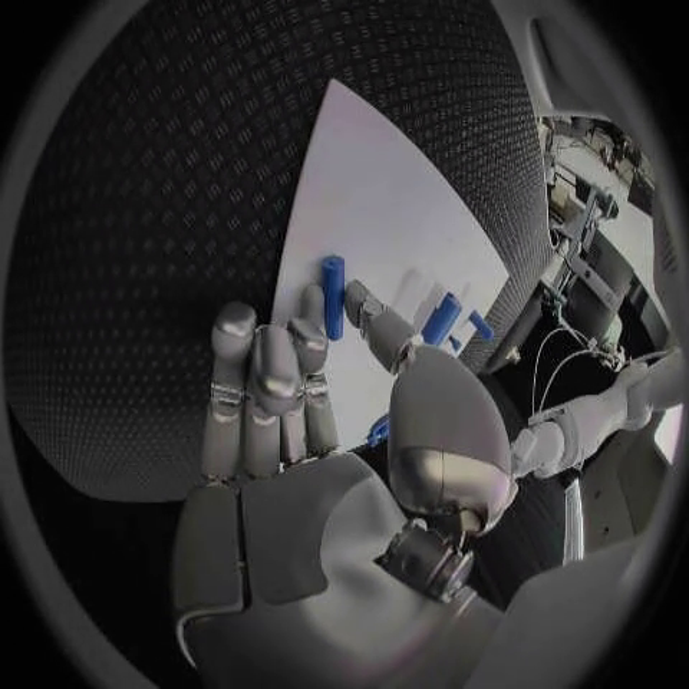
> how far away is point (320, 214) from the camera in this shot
99 millimeters.
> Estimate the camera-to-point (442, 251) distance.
157 millimeters.
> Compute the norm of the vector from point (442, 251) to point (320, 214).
122 millimeters.
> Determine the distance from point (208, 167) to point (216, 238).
31 millimeters.
